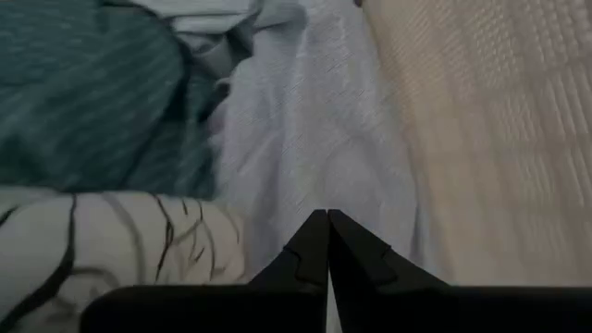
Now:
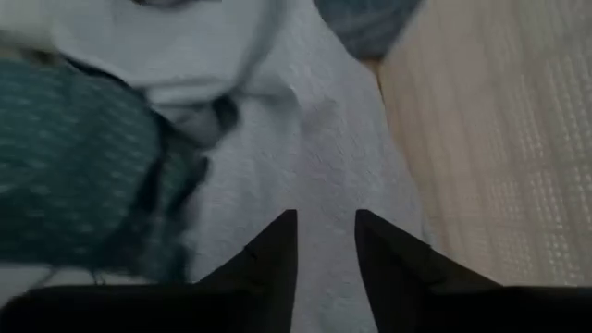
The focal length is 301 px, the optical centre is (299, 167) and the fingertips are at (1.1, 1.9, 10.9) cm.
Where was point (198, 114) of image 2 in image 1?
[216, 44]
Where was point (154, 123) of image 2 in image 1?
[178, 50]
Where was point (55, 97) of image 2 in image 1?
[93, 23]
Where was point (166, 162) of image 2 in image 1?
[191, 83]
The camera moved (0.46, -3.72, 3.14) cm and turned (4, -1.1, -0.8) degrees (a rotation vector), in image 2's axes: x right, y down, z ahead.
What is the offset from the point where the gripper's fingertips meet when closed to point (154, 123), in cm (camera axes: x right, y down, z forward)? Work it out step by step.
Same point in image 1: (178, 50)
Lens distortion: small
With the camera's turn undone = (178, 50) rotated by (-4, 1.1, 0.8) degrees = (189, 73)
Shift in y = 73 - 123 = -50 px
Pixels from centre = 73 - 167 = -94 px
Depth = (focal length * move down - pixels from centre * move ahead) / shift = (301 * (-3.72) - (-94) * 3.14) / (-50) = (-1119.72 - (-295.16)) / (-50) = -824.56 / (-50) = 16.5 cm
Right of the camera = (x - centre x) * depth / focal length = (154 - 299) * 16.5 / 301 = -7.9 cm
Down from the camera = (y - centre y) * depth / focal length = (123 - 167) * 16.5 / 301 = -2.4 cm
From the fingertips = (right, down, depth) - fingertips = (-7.9, -2.4, 16.5) - (1.1, 1.9, 10.9) = (-9.0, -4.3, 5.6) cm
Between the fingers? no
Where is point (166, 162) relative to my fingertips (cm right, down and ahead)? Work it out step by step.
Same point in image 1: (191, 83)
Lens distortion: small
With the camera's turn undone = (191, 83) rotated by (-4, 1.1, 0.8) degrees = (200, 104)
Shift in y = 104 - 162 = -58 px
Pixels from centre = 104 - 167 = -63 px
Depth = (focal length * move down - pixels from centre * move ahead) / shift = (301 * (-3.72) - (-63) * 3.14) / (-58) = (-1119.72 - (-197.82)) / (-58) = -921.9 / (-58) = 15.9 cm
Right of the camera = (x - centre x) * depth / focal length = (166 - 299) * 15.9 / 301 = -7.0 cm
Down from the camera = (y - centre y) * depth / focal length = (162 - 167) * 15.9 / 301 = -0.3 cm
From the fingertips = (right, down, depth) - fingertips = (-7.0, -0.3, 15.9) - (1.1, 1.9, 10.9) = (-8.1, -2.2, 5.0) cm
Between the fingers? no
